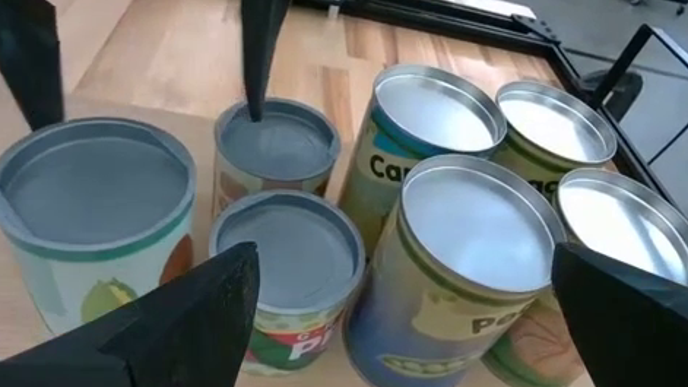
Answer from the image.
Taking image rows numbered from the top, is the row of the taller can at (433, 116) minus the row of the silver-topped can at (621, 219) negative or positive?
negative
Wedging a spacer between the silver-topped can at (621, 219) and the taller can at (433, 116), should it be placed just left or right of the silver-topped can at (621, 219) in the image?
left
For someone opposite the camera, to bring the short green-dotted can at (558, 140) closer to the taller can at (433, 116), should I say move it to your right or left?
right
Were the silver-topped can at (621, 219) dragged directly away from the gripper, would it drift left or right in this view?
right
